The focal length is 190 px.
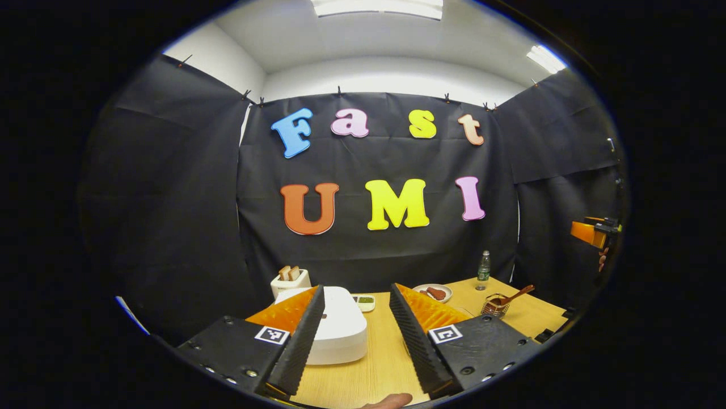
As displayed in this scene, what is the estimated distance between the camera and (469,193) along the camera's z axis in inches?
34.39

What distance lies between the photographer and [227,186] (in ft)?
2.403

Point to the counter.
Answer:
(374,375)

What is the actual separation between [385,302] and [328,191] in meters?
0.649

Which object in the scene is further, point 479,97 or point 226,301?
point 479,97

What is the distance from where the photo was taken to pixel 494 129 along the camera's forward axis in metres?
0.848

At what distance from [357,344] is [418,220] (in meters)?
0.734

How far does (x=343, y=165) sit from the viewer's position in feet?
2.988

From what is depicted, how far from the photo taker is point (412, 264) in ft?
2.884

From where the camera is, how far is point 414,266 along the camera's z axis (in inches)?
34.62

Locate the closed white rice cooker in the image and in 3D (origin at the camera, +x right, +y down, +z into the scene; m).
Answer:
[341, 324], at (-0.046, 0.290, 0.321)

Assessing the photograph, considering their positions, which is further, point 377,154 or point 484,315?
point 377,154

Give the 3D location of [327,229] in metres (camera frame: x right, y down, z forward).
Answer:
(-0.170, 0.123, 0.877)

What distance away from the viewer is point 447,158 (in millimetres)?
893

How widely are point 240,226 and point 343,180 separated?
2.058 ft

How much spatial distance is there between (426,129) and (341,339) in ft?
3.671

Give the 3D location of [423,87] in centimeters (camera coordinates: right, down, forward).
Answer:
(42.6, -94.5, 94.1)

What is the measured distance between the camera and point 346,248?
87.4 cm

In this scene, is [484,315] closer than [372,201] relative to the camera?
Yes
